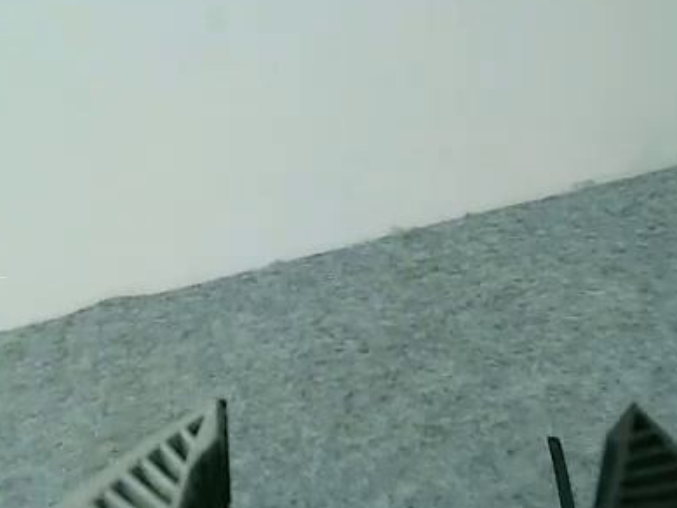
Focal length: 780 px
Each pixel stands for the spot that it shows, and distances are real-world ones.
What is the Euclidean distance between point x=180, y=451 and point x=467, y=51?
0.37 meters
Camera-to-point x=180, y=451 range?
0.11 meters
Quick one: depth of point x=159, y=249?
0.48 meters
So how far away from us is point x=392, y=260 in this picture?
0.47 meters
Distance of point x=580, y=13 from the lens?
0.44 meters
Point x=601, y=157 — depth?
0.49 meters
